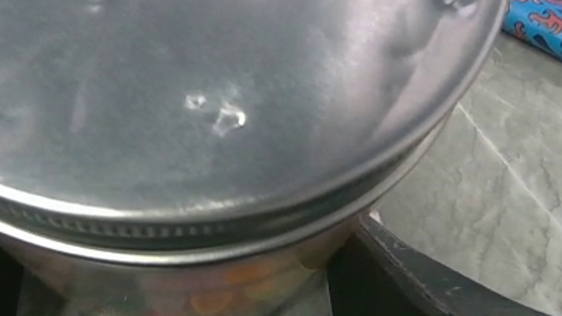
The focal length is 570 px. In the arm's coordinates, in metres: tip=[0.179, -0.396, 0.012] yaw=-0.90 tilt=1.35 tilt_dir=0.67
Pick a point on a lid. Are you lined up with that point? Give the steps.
Lid: pixel (129, 7)
Going straight down, the gripper lands at: (184, 208)
Error right in the picture ≈ -0.006 m
Error up in the picture ≈ -0.013 m, after correcting for the viewing angle (in raw pixels, the point is above the landing spot)
Picture right, in the arm's axes = (cos(yaw), sin(yaw)) = (cos(-0.90), sin(-0.90)) = (0.622, -0.783)
Picture up, in the arm's axes = (-sin(yaw), cos(yaw)) = (0.783, 0.622)
Move = error right · picture right + error up · picture up = -0.006 · (0.622, -0.783) + (-0.013) · (0.783, 0.622) = (-0.014, -0.003) m
New position = tip + move = (0.179, -0.396) + (-0.014, -0.003) = (0.165, -0.399) m
Distance to move = √((-0.014)² + (-0.003)²) = 0.014 m
Lined up (within 0.02 m)? 0.014 < 0.02, so yes
